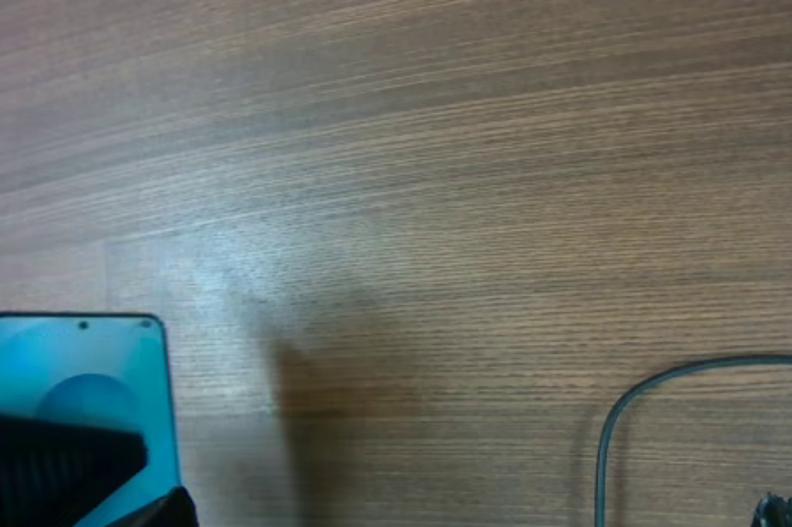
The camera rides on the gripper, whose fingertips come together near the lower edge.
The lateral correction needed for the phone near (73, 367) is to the left.
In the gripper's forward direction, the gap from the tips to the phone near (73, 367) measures 13 centimeters.
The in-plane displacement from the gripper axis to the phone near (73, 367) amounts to 16 centimeters to the left and 4 centimeters down.
